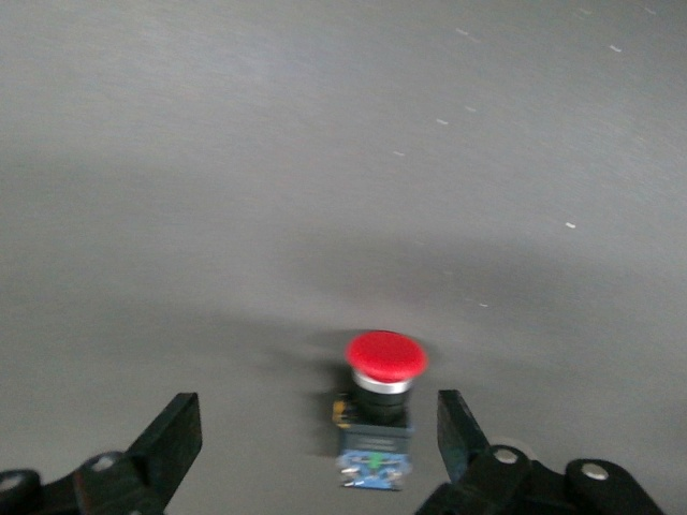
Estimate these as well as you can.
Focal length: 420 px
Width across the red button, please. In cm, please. Approximately 3.8 cm.
